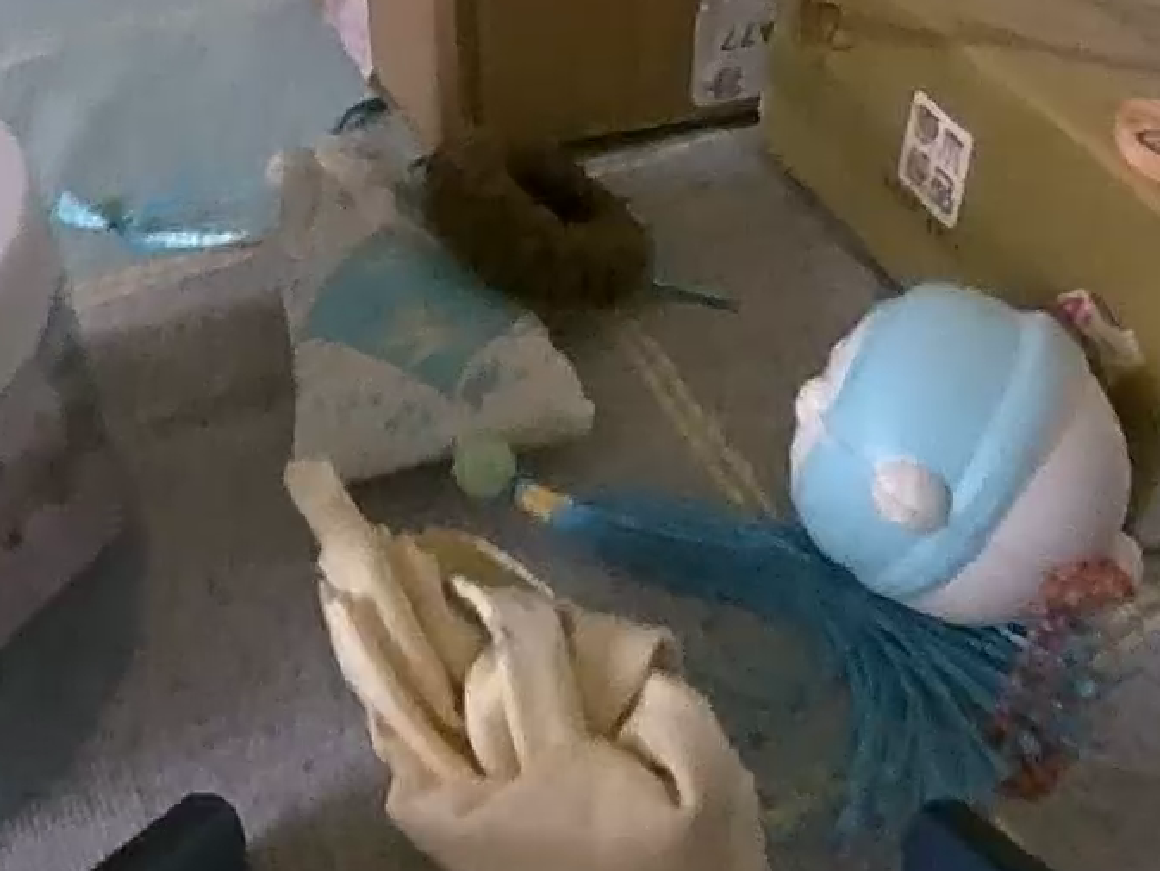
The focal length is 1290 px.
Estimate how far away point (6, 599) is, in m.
0.174
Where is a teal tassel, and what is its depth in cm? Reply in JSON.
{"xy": [821, 642], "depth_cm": 18.3}
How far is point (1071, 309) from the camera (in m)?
0.190
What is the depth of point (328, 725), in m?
0.174
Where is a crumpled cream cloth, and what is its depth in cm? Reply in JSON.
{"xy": [571, 737], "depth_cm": 14.3}
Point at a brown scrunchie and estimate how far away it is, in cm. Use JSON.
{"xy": [536, 219], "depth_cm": 21.3}
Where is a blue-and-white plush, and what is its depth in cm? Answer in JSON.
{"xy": [959, 461], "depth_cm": 15.9}
